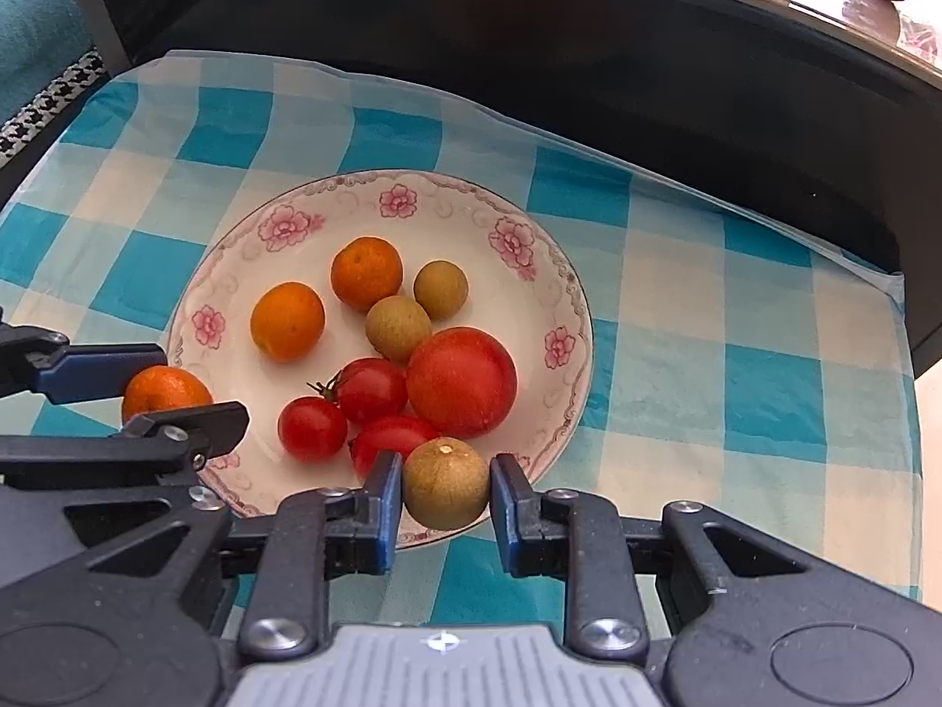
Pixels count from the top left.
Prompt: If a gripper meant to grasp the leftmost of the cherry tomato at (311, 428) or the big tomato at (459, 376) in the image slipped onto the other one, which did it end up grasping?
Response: the big tomato

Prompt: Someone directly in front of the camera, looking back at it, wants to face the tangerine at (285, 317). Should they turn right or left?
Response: right

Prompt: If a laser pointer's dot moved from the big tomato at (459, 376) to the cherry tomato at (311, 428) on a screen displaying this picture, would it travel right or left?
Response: left

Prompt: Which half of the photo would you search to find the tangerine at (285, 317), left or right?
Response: left

